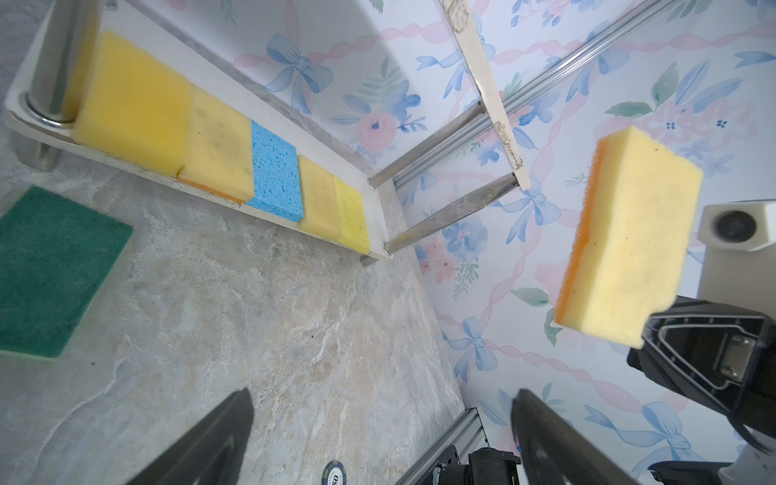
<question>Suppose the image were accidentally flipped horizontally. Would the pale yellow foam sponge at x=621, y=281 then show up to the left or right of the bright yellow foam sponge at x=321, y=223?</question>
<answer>Left.</answer>
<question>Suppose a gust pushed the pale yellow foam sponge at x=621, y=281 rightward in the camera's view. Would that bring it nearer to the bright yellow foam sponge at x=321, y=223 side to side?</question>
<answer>No.</answer>
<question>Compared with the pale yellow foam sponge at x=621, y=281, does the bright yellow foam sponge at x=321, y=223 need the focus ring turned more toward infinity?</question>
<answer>Yes.</answer>
